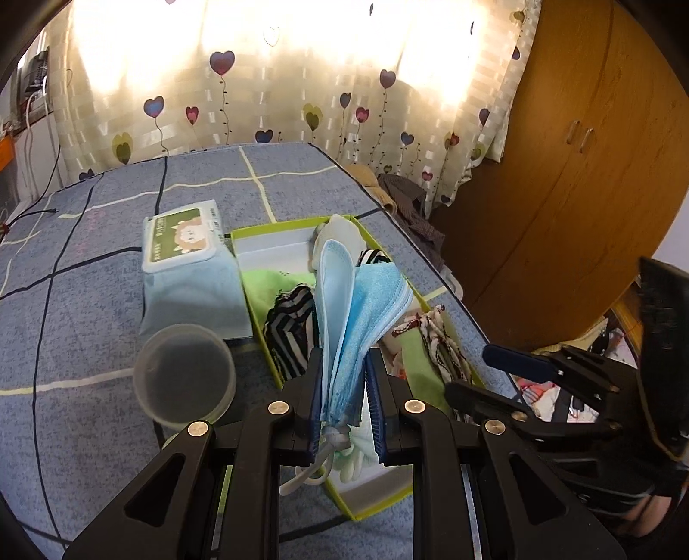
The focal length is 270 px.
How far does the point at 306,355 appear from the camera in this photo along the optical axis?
19.0cm

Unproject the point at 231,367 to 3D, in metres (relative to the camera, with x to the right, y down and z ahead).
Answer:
(-0.067, 0.047, 0.146)

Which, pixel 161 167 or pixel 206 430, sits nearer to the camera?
pixel 206 430

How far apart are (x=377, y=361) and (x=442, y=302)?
215 mm

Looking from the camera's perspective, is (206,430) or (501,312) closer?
(206,430)

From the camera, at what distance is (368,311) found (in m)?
0.125

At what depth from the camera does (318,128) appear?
1.988 feet

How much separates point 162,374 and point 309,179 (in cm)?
39.0

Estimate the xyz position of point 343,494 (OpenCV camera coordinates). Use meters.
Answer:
(0.001, 0.149, 0.150)

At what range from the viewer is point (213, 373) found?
0.461ft

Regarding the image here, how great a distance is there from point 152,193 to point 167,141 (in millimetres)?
193

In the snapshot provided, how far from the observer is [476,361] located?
0.254 m

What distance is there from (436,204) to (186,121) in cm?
93.2

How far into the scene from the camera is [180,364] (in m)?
0.138

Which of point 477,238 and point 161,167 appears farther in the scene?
point 477,238

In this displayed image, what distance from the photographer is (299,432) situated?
72 millimetres

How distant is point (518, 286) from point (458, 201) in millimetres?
408

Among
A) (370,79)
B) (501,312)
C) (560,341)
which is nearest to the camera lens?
(370,79)

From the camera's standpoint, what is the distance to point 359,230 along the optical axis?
0.314 metres

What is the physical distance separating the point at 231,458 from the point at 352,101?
76.3 centimetres

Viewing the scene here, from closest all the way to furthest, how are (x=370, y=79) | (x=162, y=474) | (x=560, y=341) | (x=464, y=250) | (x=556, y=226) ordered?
(x=162, y=474), (x=370, y=79), (x=556, y=226), (x=560, y=341), (x=464, y=250)

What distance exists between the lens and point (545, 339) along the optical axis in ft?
2.460

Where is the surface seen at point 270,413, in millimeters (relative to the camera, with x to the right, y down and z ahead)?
(-23, 39, 75)
